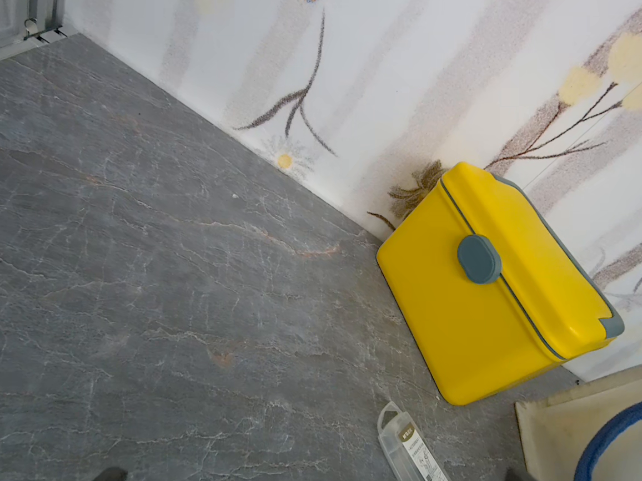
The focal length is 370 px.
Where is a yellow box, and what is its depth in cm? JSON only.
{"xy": [496, 326], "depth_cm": 35.0}
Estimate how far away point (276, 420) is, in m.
0.281
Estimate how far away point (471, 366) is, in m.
0.370
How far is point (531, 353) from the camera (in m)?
0.329
